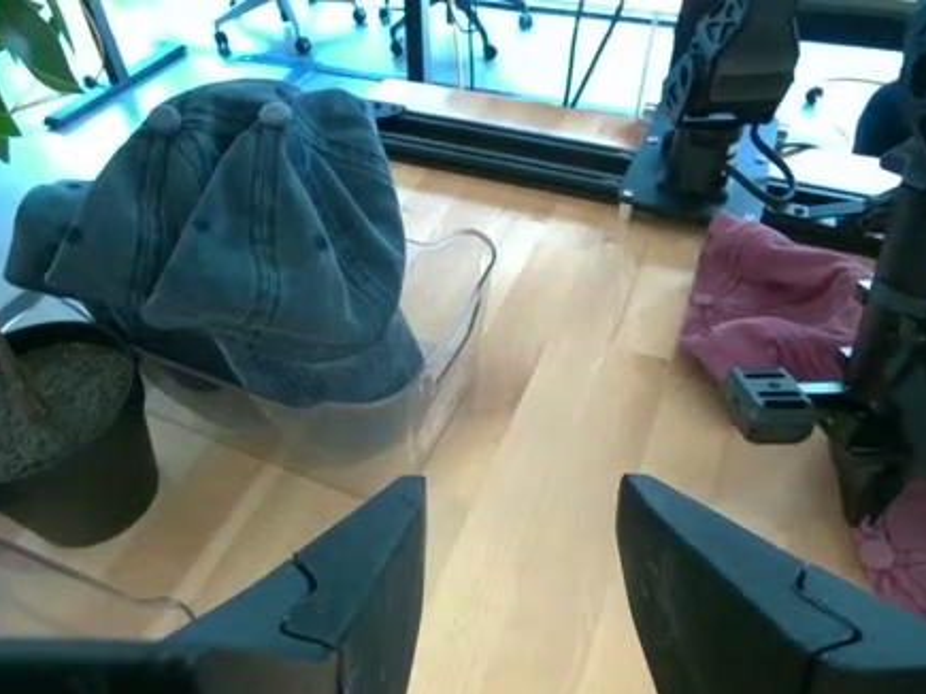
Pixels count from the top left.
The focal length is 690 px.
### How far from the hat seen at (226, 243) is the grey top button seen at (273, 116)? Give it in cm.
7.5 cm

### How much does the hat seen at (226, 243) measure along its longest side? Give it in cm.
22.6 cm

### Find the true width of the hat seen at (226, 243). Give it in cm.
16.1 cm

